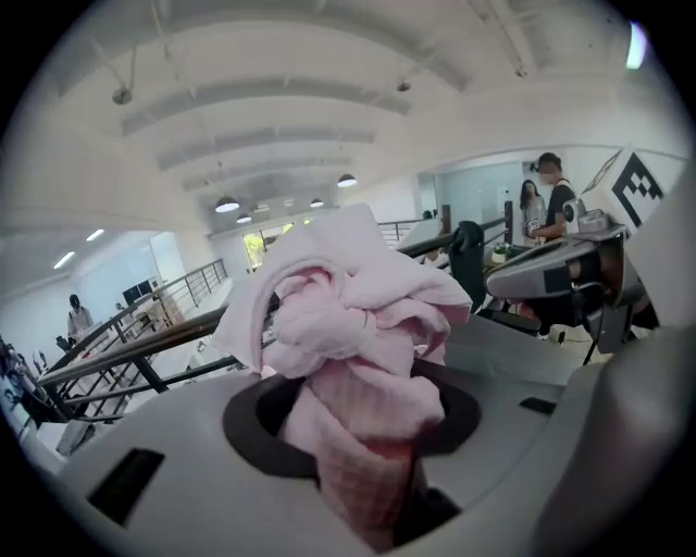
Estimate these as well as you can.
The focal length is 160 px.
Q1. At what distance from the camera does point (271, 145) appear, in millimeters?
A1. about 3164 millimeters

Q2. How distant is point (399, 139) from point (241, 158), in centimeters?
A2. about 420.1 centimeters

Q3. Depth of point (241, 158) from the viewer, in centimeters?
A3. about 328.4 centimeters

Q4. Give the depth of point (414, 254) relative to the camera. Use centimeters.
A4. about 96.8 centimeters

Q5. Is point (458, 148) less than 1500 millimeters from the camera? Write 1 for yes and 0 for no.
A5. 0

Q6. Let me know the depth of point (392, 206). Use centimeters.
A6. about 480.2 centimeters

